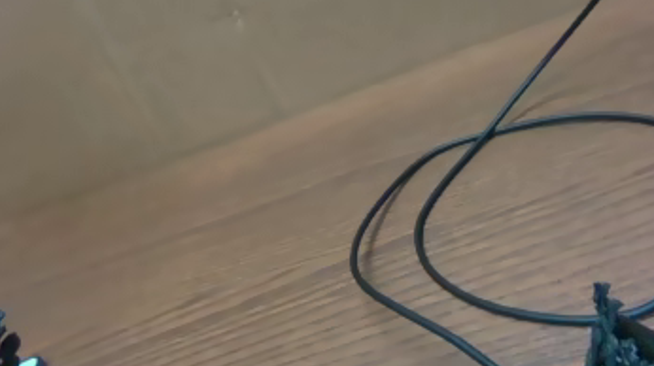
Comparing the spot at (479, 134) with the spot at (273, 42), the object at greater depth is the spot at (273, 42).
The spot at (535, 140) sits 17.3 inches from the camera.
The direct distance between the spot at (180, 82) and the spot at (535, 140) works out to 14.8 inches.
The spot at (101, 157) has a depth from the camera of 27.7 inches.
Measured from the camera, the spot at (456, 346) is 11.7 inches away.
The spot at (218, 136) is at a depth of 26.7 inches.
